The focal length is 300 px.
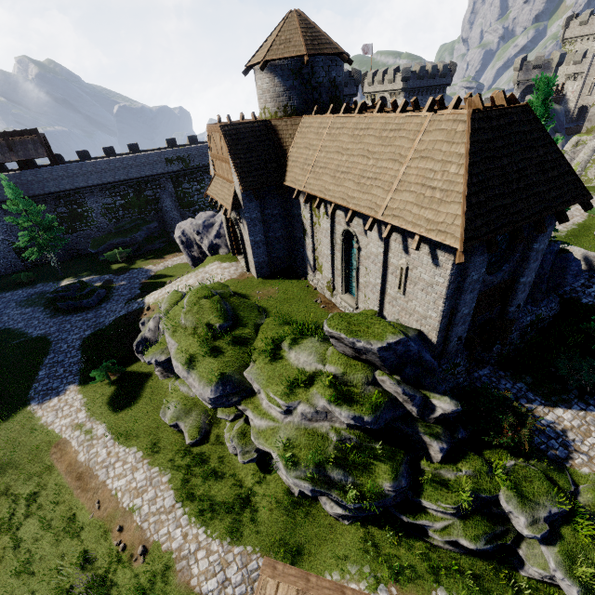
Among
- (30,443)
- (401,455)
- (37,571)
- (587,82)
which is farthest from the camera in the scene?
(587,82)

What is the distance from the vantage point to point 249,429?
521 inches

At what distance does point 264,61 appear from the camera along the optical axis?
16.2 m

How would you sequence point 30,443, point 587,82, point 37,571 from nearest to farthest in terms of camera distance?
1. point 37,571
2. point 30,443
3. point 587,82

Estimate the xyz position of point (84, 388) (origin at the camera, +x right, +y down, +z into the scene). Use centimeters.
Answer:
(-1348, 573, 1880)

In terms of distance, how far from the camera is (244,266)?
22.2 m

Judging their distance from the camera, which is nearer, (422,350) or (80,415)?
(422,350)

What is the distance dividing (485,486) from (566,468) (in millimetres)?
3512

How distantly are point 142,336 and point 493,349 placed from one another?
20142mm

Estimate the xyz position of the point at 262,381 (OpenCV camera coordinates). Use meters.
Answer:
(-1.43, 3.44, 12.18)

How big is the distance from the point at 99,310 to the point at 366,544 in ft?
84.6

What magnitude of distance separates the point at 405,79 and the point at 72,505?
61120 millimetres

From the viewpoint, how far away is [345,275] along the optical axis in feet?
52.4

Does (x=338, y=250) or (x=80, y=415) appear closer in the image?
(x=338, y=250)

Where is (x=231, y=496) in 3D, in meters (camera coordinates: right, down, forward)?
(-2.74, 8.33, 12.42)

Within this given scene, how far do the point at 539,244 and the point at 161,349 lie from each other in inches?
746

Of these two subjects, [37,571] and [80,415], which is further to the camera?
[80,415]

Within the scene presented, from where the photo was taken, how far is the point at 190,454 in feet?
47.7

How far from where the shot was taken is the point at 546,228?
10.2 meters

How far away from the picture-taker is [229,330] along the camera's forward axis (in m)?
14.7

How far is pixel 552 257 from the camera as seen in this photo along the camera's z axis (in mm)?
14039

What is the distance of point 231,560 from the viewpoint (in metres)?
11.0

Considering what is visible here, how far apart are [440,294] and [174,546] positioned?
547 inches
